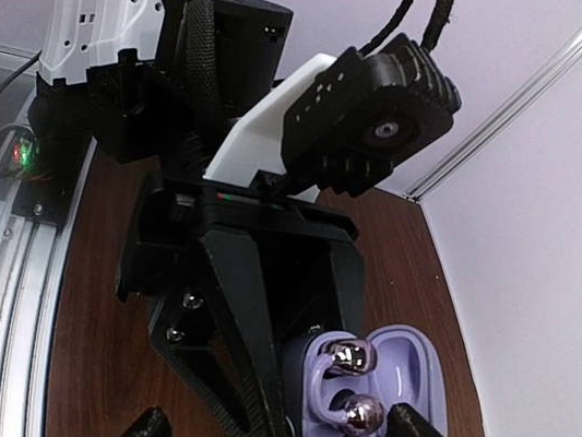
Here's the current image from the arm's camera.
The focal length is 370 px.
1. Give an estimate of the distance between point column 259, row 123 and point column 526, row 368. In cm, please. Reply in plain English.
The segment joining point column 259, row 123 and point column 526, row 368 has a length of 69.7 cm.
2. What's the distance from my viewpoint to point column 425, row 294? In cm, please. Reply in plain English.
Point column 425, row 294 is at a depth of 68.3 cm.
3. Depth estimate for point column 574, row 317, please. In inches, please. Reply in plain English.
The range from the camera to point column 574, row 317 is 20.1 in.
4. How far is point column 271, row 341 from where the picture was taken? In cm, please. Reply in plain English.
From where the picture was taken, point column 271, row 341 is about 11.2 cm away.
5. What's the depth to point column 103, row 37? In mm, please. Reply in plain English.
Looking through the camera, point column 103, row 37 is about 206 mm away.
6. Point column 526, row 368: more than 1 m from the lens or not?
no
